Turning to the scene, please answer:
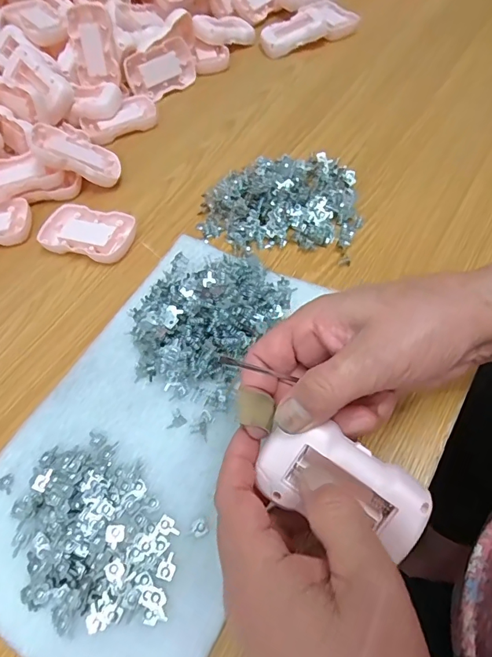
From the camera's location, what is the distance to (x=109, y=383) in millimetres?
326

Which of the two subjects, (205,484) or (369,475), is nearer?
(369,475)

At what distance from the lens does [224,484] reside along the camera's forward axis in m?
0.212

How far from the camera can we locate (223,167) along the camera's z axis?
47.3cm

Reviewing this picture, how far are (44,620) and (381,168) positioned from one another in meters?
0.465

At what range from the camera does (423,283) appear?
218mm

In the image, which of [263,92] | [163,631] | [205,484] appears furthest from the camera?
[263,92]

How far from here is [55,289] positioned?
398 millimetres

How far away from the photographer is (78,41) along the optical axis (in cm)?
52.2

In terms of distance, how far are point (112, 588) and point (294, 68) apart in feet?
1.948

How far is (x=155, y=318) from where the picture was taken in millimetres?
331

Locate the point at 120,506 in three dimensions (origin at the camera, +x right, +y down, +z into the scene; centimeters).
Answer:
(-8.0, 11.3, 27.3)

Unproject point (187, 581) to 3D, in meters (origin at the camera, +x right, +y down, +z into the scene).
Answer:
(-0.034, 0.147, 0.250)

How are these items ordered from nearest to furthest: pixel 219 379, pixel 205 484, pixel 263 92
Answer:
pixel 205 484
pixel 219 379
pixel 263 92

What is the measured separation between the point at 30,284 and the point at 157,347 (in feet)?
0.544

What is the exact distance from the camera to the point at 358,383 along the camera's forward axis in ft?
0.656

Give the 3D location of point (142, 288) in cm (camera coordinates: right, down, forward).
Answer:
(-8.9, -3.5, 37.1)

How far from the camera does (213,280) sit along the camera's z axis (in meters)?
0.344

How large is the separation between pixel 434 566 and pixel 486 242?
21.65 inches

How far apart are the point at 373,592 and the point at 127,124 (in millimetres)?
526

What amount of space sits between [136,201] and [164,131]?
12.4 cm

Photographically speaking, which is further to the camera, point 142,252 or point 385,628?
point 142,252
